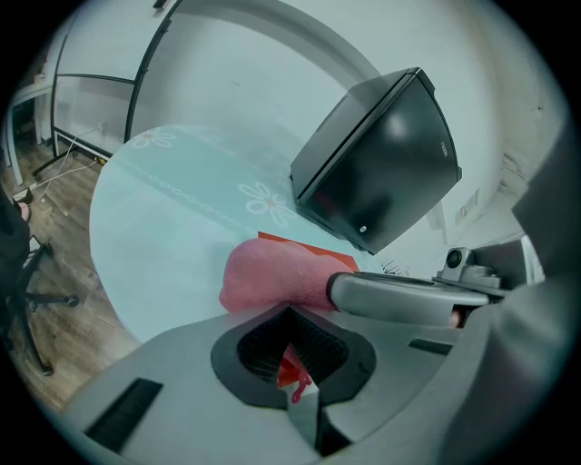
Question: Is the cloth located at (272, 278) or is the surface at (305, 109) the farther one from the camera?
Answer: the surface at (305, 109)

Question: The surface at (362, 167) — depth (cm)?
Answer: approx. 27.3 centimeters

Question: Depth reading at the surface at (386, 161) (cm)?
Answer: approx. 25.7 centimeters

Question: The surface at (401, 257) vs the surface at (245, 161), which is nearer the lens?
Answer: the surface at (245, 161)

